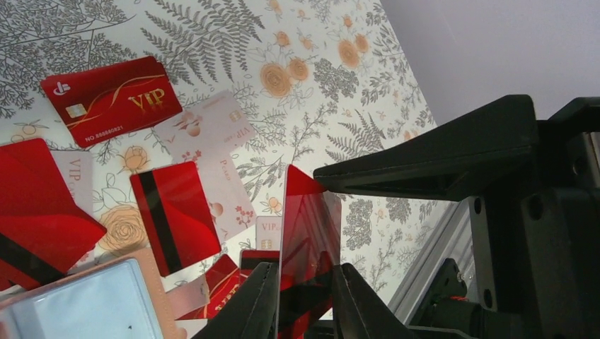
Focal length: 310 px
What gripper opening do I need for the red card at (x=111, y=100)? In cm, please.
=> 5.3
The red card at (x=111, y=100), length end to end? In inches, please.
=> 3.4
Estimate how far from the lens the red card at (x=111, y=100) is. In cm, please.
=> 23.9
